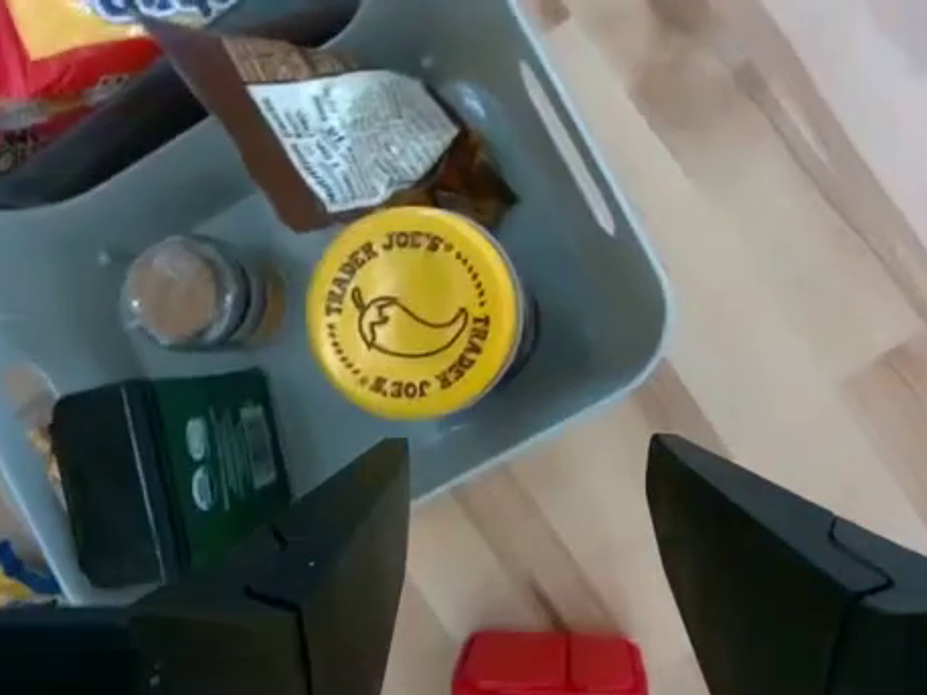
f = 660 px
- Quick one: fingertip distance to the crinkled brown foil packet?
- 5.1 in
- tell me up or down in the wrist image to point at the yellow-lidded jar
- up
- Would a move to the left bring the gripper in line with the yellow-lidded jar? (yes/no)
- yes
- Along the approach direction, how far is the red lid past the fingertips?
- 2.9 in
